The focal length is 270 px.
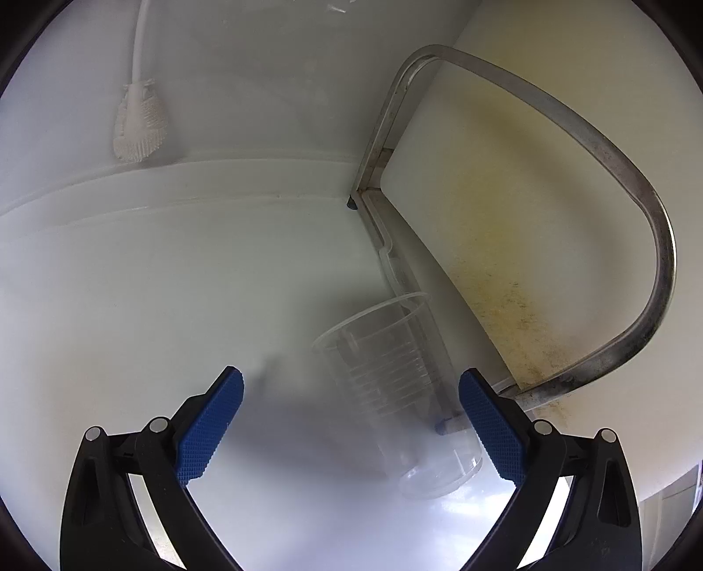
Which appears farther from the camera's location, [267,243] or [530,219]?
[267,243]

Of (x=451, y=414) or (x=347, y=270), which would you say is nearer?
(x=451, y=414)

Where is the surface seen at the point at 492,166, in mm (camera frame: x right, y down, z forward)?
(73, -66, 114)

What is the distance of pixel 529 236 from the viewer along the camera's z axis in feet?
0.330

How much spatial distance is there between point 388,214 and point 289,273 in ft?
0.308

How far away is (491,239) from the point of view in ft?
0.402

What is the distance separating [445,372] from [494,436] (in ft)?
0.299

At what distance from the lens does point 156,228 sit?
0.574 feet

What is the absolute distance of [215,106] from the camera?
0.145 m

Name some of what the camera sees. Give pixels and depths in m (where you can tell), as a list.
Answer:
- metal-framed white board [505, 196]: 0.110 m
- white counter [176, 286]: 0.156 m
- clear plastic cup [395, 385]

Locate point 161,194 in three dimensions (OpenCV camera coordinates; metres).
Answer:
(-0.163, -0.085, 0.176)

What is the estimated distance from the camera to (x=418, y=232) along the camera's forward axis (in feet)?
0.581

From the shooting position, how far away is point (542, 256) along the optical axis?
9.5 cm

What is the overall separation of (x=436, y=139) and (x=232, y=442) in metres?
0.220

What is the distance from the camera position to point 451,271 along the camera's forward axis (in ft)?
0.501

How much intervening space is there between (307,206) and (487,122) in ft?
0.557

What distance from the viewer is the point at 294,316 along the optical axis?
17.2 centimetres
